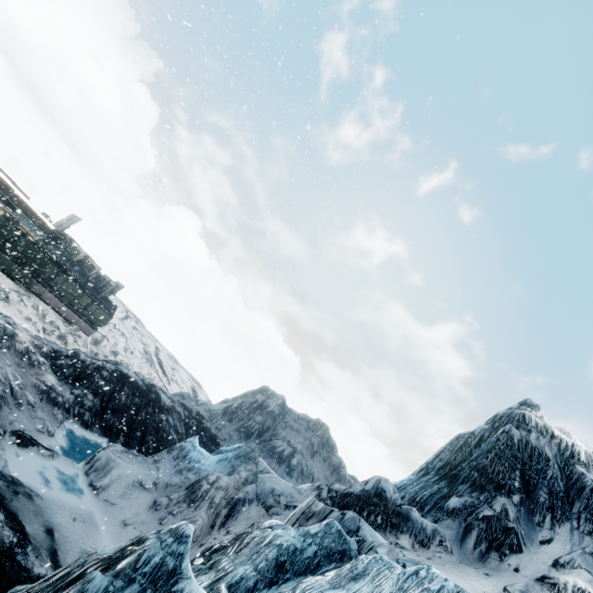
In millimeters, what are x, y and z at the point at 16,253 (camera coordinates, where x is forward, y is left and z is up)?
(21766, 20575, 3163)

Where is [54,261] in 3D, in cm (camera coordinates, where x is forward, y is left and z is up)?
(2353, 1923, 276)

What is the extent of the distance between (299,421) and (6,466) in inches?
1289

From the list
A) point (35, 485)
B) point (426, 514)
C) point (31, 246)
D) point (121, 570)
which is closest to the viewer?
point (121, 570)

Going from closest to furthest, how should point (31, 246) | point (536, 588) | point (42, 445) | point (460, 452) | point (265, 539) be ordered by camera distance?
point (265, 539)
point (42, 445)
point (536, 588)
point (460, 452)
point (31, 246)

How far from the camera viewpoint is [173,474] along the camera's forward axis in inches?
513

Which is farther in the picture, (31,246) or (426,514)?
(31,246)

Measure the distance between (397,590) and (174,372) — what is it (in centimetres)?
5686

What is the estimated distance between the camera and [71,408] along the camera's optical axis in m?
14.0

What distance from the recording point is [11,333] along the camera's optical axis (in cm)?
1181

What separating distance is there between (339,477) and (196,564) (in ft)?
112

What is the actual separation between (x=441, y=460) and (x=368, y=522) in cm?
947

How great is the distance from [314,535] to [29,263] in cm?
2739

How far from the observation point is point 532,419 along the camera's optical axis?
19781 millimetres

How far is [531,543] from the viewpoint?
540 inches

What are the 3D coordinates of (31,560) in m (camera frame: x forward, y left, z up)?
(5.81, 5.20, -5.17)

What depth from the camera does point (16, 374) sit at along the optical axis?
11148mm

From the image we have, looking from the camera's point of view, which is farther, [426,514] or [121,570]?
[426,514]

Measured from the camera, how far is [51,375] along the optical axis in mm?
13234

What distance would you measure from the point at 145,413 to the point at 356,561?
1780 centimetres

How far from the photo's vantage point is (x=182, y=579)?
336 cm

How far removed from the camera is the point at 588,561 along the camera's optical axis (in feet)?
42.6

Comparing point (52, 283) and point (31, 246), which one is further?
point (52, 283)
